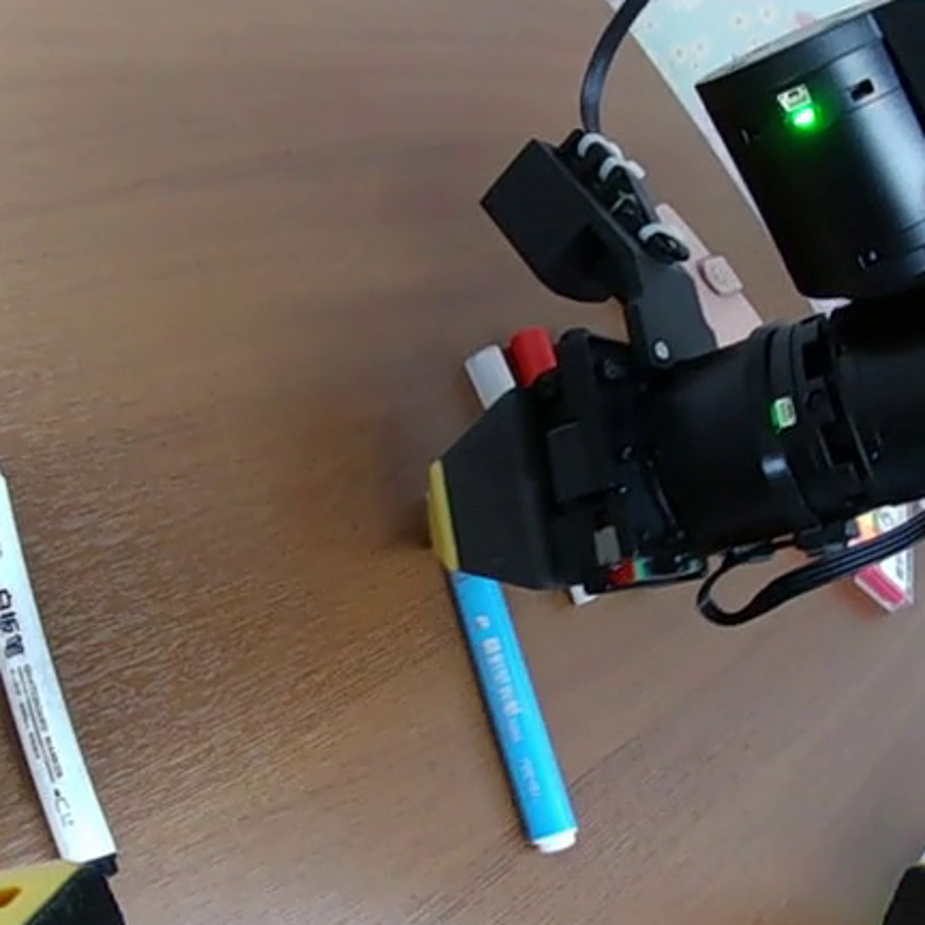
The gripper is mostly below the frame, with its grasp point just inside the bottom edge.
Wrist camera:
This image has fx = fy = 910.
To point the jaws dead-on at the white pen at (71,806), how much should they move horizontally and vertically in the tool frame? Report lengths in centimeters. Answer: left: 11.4 cm and down: 8.1 cm
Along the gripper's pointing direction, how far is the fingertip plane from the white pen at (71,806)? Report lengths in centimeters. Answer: 8.0 cm
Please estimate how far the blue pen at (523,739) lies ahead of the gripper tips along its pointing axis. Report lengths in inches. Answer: 6.4 in
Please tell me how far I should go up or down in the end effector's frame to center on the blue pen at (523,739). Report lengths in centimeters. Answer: down: 12.8 cm
